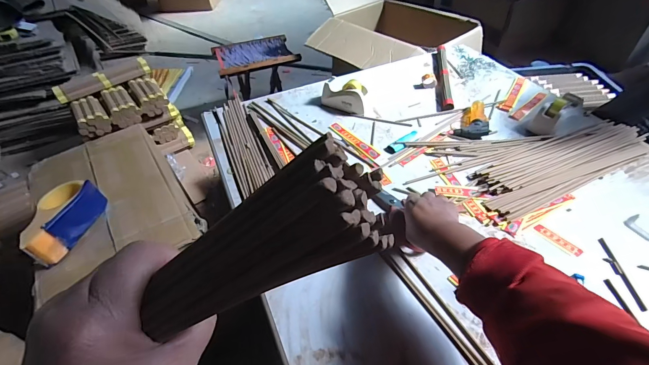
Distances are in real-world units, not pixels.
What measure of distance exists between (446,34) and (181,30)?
1777mm

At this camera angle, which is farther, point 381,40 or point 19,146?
point 19,146

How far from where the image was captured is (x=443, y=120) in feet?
2.391

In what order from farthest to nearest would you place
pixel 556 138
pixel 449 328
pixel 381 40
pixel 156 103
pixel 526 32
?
pixel 526 32
pixel 156 103
pixel 381 40
pixel 556 138
pixel 449 328

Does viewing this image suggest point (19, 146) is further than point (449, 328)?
Yes

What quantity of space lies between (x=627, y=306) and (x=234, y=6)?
8.958 feet

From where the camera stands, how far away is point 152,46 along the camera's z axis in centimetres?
202.9

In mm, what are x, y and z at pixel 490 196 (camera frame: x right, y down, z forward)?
(286, 24, 568)

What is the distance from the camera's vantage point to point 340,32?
3.610 feet

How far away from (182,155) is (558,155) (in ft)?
3.964

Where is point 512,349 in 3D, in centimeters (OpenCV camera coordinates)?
(16.2, 14.4, 28.2)

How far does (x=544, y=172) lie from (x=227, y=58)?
1.142m

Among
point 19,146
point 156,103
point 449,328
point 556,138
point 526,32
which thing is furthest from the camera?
point 526,32

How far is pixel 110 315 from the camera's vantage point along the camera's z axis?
131mm

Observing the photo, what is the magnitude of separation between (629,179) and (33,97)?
1854mm

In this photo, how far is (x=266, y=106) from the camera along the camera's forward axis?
790mm

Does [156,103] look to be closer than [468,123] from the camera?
No

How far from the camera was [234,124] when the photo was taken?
2.438 ft

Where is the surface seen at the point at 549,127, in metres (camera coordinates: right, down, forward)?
(0.446, -0.109, 0.651)

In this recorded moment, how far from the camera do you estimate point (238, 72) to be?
123.2 centimetres

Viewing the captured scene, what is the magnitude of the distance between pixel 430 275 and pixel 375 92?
0.513 metres

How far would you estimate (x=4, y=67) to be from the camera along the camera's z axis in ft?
3.891

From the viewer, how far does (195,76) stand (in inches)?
69.91
